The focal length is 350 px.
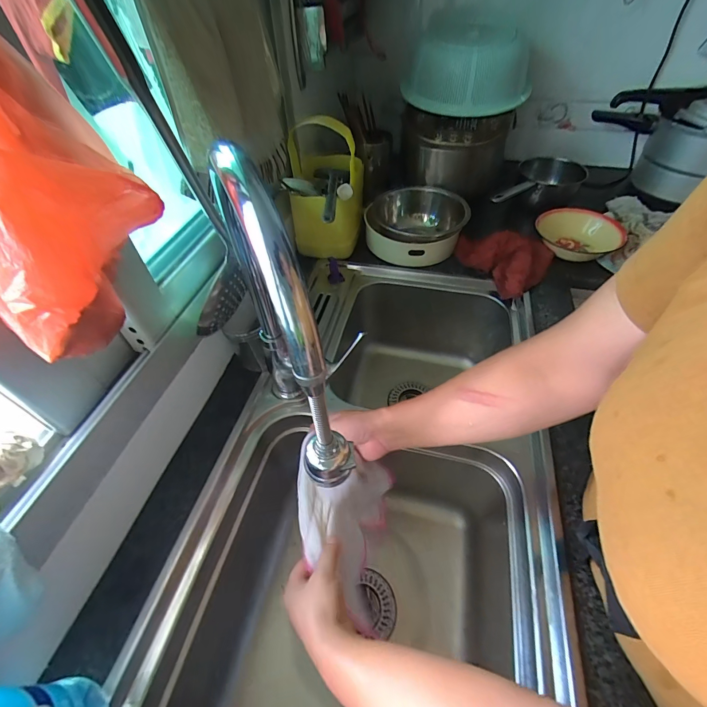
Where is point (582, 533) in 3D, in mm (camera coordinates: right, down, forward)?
(204, 160, 313)

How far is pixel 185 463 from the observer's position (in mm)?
498

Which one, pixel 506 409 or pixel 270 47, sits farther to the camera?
pixel 270 47

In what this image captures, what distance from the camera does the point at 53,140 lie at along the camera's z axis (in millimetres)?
266

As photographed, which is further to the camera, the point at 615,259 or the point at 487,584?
the point at 615,259

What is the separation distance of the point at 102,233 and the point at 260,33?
0.48 m

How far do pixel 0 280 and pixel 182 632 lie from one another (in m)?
0.40

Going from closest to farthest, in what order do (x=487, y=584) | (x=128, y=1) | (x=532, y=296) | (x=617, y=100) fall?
(x=128, y=1) < (x=487, y=584) < (x=532, y=296) < (x=617, y=100)

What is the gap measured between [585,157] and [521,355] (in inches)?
41.39

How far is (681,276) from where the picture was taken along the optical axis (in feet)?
0.71

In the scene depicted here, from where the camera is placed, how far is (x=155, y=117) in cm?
33.4

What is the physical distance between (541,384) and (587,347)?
0.06m

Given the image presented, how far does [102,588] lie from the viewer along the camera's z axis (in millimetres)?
381

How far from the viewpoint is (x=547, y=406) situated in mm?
351

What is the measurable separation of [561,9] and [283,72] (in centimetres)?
60.1

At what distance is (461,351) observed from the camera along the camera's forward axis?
81.6cm

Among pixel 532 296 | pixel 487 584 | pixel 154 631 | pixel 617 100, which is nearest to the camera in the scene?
pixel 154 631

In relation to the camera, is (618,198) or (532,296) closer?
(532,296)

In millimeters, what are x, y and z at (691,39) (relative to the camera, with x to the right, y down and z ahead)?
(717, -666, 746)

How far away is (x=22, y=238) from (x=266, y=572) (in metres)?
0.57

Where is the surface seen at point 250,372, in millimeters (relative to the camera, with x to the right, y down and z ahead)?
(-167, 31, 573)

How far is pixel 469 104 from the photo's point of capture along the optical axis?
705 mm

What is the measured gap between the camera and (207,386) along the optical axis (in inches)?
21.43
